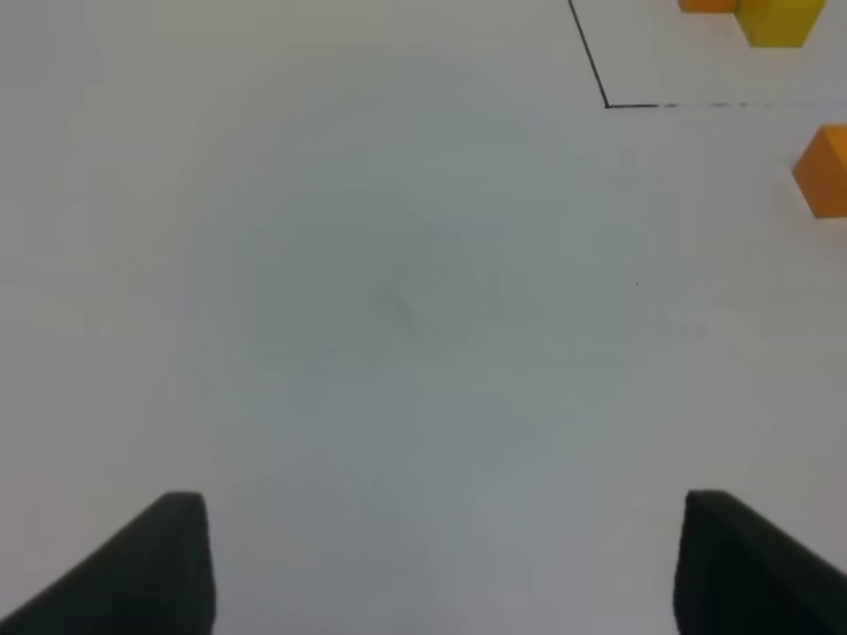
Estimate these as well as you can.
1. Would you say the orange block at (822, 168) is left or right of the gripper?
right
2. Forward gap along the gripper's axis between gripper tips and the orange block at (822, 168)?
approx. 36.2 cm
